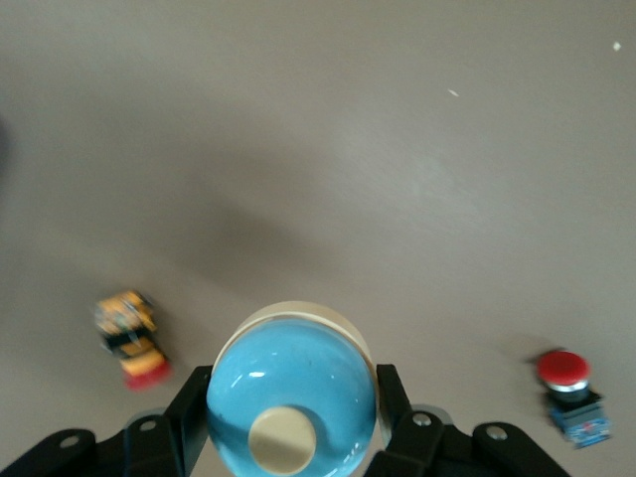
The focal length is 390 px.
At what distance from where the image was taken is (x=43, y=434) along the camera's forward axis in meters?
0.364

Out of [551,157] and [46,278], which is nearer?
[551,157]

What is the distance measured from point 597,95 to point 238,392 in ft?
1.122

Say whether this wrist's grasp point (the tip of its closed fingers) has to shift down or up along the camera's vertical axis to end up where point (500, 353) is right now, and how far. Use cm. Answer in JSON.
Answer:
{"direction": "down", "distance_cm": 4.2}

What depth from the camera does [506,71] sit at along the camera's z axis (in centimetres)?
29.6

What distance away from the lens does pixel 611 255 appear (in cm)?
32.3

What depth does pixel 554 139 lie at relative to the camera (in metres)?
0.306

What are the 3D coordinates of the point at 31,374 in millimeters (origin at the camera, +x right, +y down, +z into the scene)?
(-267, 124, 352)

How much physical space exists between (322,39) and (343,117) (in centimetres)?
6.1

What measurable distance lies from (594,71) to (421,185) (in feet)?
0.515

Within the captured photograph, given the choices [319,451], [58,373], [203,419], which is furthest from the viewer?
[58,373]

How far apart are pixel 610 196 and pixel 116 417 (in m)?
0.479

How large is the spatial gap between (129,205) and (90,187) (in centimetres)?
3.5

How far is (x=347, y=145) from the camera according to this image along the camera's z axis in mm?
309

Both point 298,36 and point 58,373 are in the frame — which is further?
point 58,373

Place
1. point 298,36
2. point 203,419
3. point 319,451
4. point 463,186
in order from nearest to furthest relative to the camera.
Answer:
point 319,451
point 203,419
point 298,36
point 463,186

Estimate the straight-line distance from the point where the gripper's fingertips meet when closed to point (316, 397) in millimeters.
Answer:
51

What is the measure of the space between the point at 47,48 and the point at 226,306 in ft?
0.814

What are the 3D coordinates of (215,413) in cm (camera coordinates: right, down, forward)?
(-3.4, 5.6, 12.2)

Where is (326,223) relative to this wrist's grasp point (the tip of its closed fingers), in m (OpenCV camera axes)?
(0.016, -0.074, 0.158)

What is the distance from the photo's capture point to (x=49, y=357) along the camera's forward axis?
34.8 cm

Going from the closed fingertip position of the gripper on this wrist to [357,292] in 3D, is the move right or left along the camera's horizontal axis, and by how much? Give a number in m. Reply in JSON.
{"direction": "right", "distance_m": 0.043}

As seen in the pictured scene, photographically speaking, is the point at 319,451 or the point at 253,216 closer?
the point at 319,451

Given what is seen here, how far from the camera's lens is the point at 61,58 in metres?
0.298

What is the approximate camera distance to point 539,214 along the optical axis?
318 mm

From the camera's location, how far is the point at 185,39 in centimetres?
29.4

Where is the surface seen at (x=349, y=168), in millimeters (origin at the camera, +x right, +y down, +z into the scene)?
(23, -58, 313)
